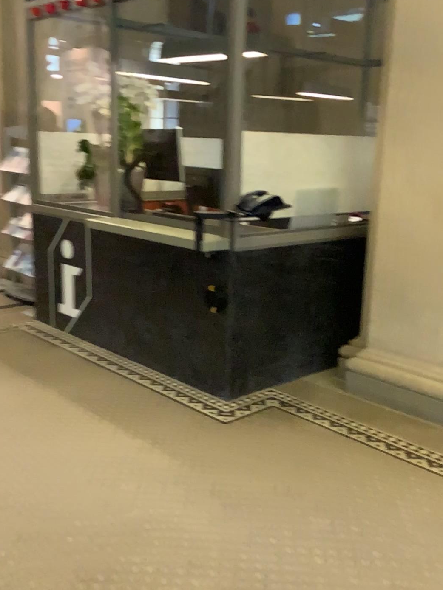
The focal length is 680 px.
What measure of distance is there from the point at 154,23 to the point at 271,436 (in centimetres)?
284

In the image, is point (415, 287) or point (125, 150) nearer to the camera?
point (415, 287)

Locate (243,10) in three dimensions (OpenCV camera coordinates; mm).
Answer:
(116, -1520, 3605)

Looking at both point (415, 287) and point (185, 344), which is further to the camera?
point (185, 344)

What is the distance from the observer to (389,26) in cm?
379

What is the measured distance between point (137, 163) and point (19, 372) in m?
1.70

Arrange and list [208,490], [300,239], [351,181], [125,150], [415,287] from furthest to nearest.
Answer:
[125,150], [351,181], [300,239], [415,287], [208,490]

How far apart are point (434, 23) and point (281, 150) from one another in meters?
1.08

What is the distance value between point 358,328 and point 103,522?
2.54 meters

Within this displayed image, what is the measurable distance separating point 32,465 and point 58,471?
0.14 meters

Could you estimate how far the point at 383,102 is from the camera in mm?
3893

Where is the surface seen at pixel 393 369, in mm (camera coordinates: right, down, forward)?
(1010, 442, 3963)

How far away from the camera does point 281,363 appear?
14.3 feet

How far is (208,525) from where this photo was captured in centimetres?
272

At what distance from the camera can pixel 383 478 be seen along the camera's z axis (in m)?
3.14

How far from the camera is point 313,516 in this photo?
9.20 feet

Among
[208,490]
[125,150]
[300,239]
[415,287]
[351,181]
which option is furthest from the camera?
[125,150]

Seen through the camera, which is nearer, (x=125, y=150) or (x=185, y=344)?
(x=185, y=344)

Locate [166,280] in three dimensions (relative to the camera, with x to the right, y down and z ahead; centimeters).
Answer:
(-35, -9, 432)

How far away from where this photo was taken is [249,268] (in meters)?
4.01

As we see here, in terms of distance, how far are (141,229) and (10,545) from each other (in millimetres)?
2097

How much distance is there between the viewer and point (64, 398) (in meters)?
4.01

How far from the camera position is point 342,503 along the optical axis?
2.91 m
